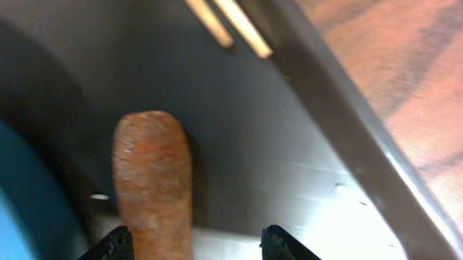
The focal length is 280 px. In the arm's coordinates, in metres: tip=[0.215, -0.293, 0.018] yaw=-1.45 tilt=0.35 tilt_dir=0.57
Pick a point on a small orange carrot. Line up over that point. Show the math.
Small orange carrot: at (152, 185)
Where the gripper would land: (201, 214)
Gap right in the picture ≈ -0.013 m
Gap up in the picture ≈ 0.020 m
Picture right, in the arm's axes = (cos(yaw), sin(yaw)) = (cos(-1.45), sin(-1.45)) = (0.121, -0.993)
Picture up, in the arm's axes = (-sin(yaw), cos(yaw)) = (0.993, 0.121)
Move = gap right * picture right + gap up * picture up = -0.013 * (0.121, -0.993) + 0.020 * (0.993, 0.121) = (0.018, 0.015) m
New position = tip + move = (0.215, -0.293) + (0.018, 0.015) = (0.233, -0.278) m
Distance to move = sqrt(0.018^2 + 0.015^2) = 0.023 m
Lined up before moving (within 0.02 m)? 0.023 >= 0.02, so no
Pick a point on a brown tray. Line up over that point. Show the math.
Brown tray: at (288, 160)
Where the gripper would land: (201, 214)
Gap right in the picture ≈ 0.034 m
Gap up in the picture ≈ 0.025 m
Picture right, in the arm's axes = (cos(yaw), sin(yaw)) = (cos(-1.45), sin(-1.45)) = (0.121, -0.993)
Picture up, in the arm's axes = (-sin(yaw), cos(yaw)) = (0.993, 0.121)
Move = gap right * picture right + gap up * picture up = 0.034 * (0.121, -0.993) + 0.025 * (0.993, 0.121) = (0.029, -0.031) m
New position = tip + move = (0.215, -0.293) + (0.029, -0.031) = (0.244, -0.324) m
Distance to move = sqrt(0.029^2 + (-0.031)^2) = 0.042 m
Lined up before moving (within 0.02 m)? 0.042 >= 0.02, so no
